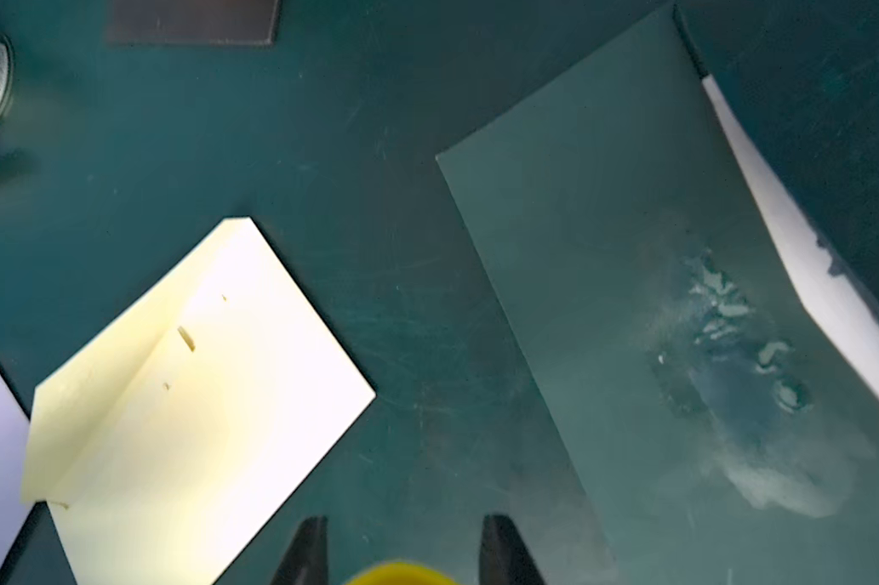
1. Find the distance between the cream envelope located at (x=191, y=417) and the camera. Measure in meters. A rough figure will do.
0.31 m
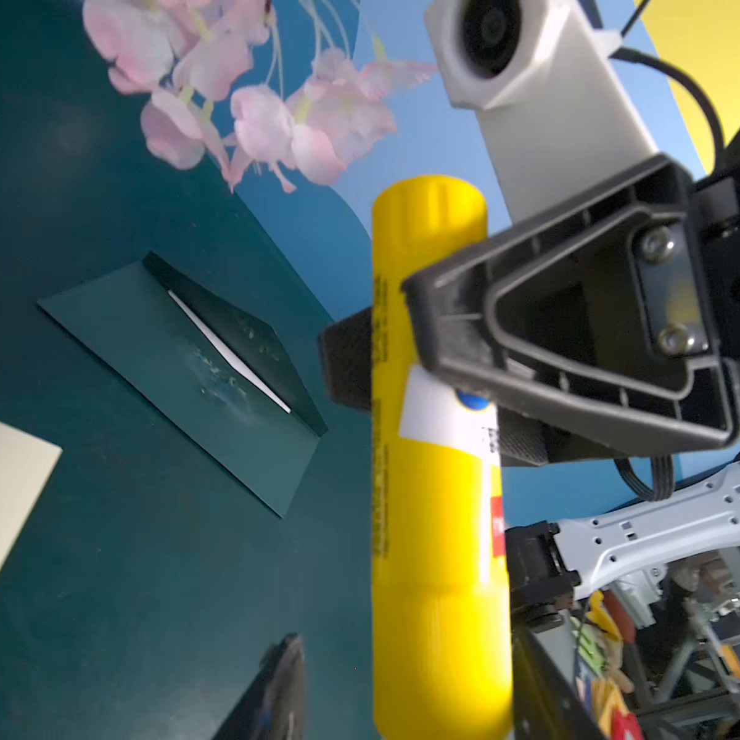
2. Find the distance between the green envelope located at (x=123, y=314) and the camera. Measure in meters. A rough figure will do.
0.31 m
